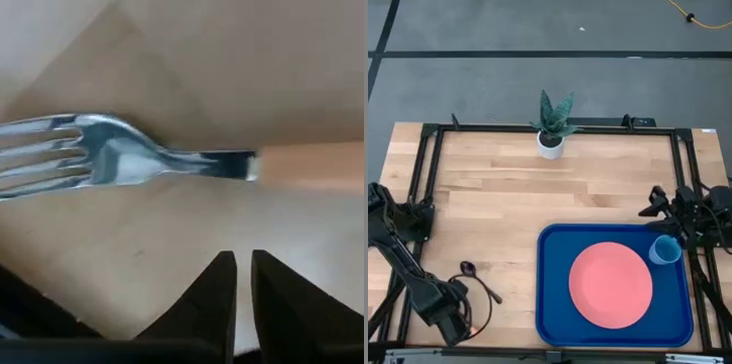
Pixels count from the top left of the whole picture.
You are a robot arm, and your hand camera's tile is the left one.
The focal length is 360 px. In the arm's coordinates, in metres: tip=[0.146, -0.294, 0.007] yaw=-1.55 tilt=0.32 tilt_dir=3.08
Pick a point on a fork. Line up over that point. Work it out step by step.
Fork: at (212, 164)
Where the gripper would land: (234, 217)
Gap right in the image ≈ -0.009 m
Gap up in the image ≈ 0.023 m
Image right, in the arm's axes = (cos(yaw), sin(yaw)) = (cos(-1.55), sin(-1.55)) = (0.021, -1.000)
Image up, in the arm's axes = (-sin(yaw), cos(yaw)) = (1.000, 0.021)
Move = gap right · image right + gap up · image up = -0.009 · (0.021, -1.000) + 0.023 · (1.000, 0.021) = (0.023, 0.009) m
New position = tip + move = (0.146, -0.294) + (0.023, 0.009) = (0.169, -0.285) m
Distance to move = √(0.023² + 0.009²) = 0.025 m
Already lined up (within 0.02 m)? 0.025 ≥ 0.02, so no
